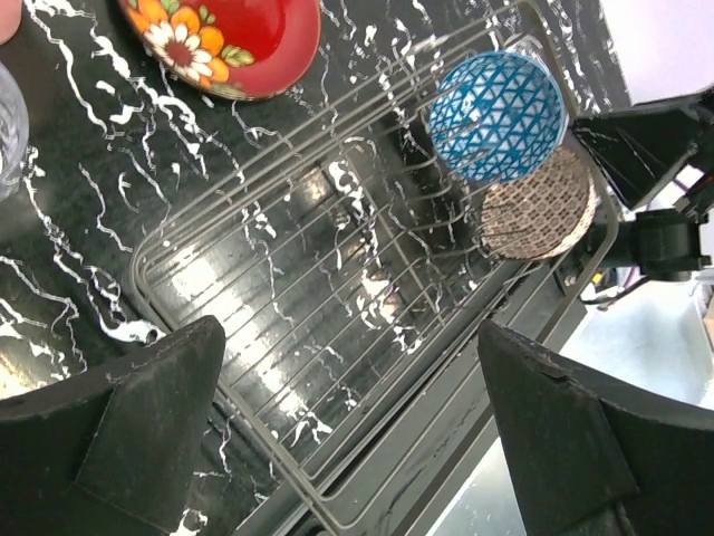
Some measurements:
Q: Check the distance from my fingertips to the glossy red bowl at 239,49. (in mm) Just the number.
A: 292
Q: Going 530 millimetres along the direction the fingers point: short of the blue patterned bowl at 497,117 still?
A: no
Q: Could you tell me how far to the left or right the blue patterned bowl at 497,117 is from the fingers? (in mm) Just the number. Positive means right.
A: +125
